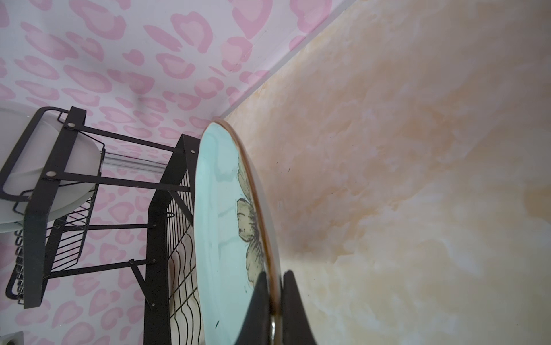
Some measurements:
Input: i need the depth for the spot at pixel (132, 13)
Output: 0.280 m
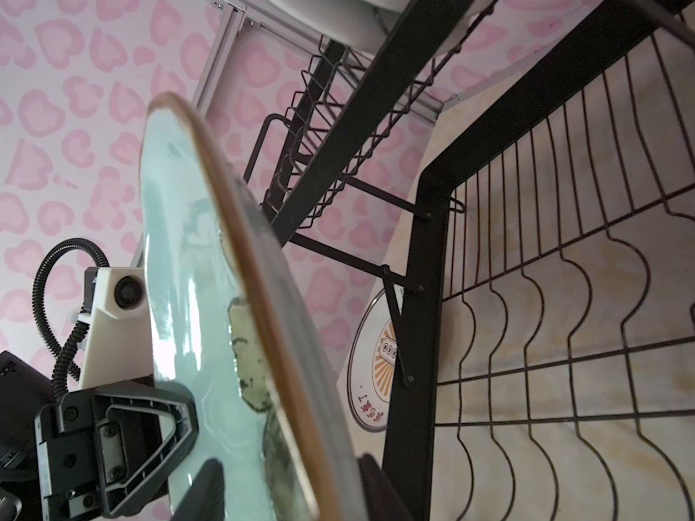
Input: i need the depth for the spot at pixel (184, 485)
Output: 0.177 m
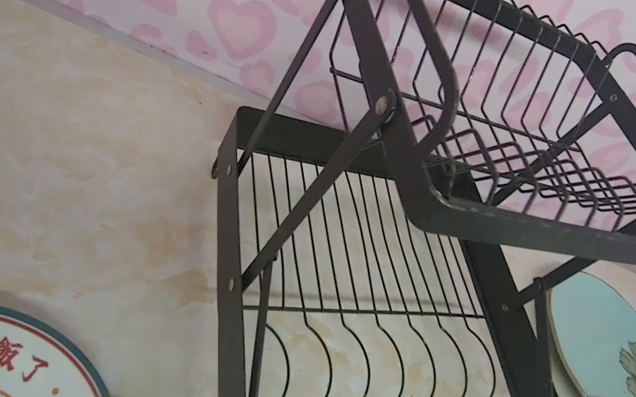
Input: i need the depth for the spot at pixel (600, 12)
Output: 0.464 m
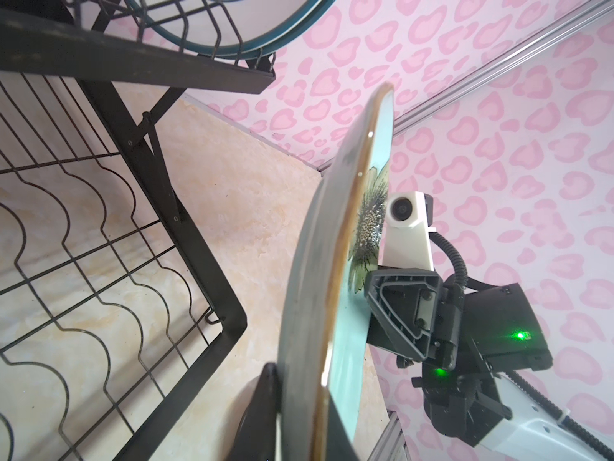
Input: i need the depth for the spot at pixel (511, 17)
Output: 0.569 m
